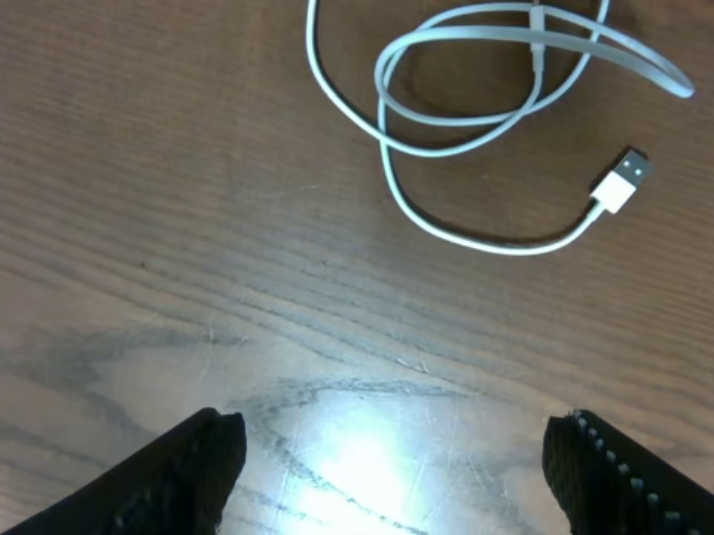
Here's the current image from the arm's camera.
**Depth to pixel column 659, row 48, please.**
7.7 in

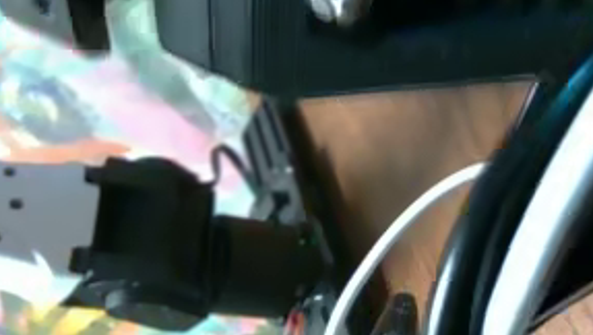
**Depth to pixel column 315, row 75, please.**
3.0 in

